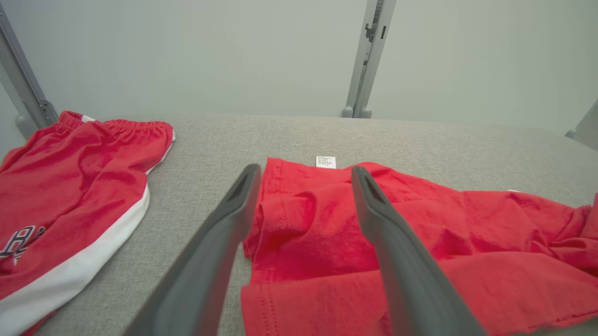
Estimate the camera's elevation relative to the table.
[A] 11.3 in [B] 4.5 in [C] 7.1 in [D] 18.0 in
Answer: [C]
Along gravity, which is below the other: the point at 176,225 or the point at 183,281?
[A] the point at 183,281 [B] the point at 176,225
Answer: [B]
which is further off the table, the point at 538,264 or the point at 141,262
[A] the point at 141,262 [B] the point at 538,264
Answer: [B]
